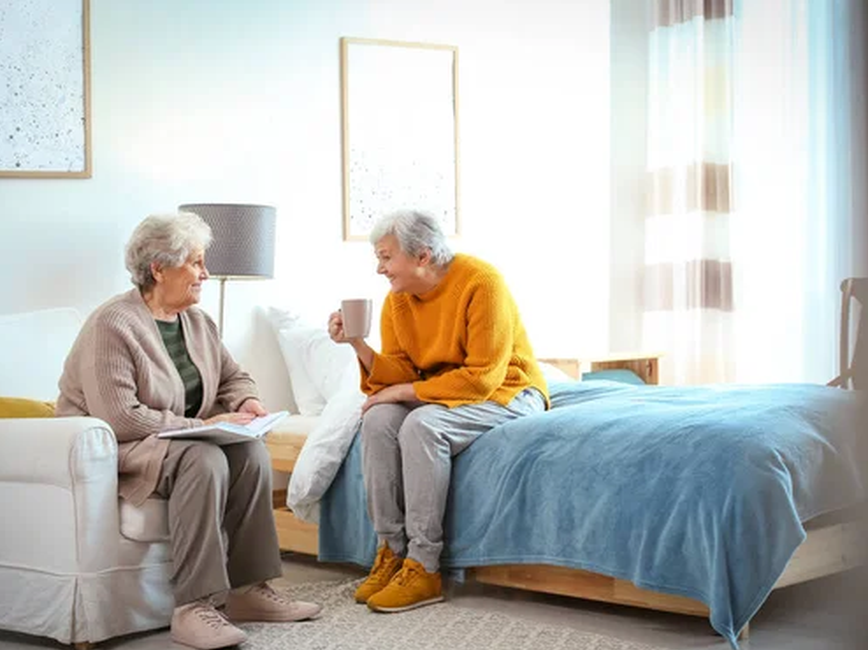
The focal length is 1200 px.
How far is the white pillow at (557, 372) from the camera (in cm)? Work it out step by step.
Edges: (539, 361), (572, 381)
Real size ≈ 13.4 cm
Apparent size = √((572 − 539)² + (381 − 361)²) = 39 px
Distance from the camera = focal length × real size ÷ apparent size = 1200 × 13.4 ÷ 39 = 412.3 cm
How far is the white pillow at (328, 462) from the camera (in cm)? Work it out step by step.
Edges: (352, 389), (296, 516)
Real size ≈ 40.5 cm
Apparent size = √((352 − 296)² + (516 − 389)²) = 139 px
Distance from the camera = focal length × real size ÷ apparent size = 1200 × 40.5 ÷ 139 = 349.6 cm
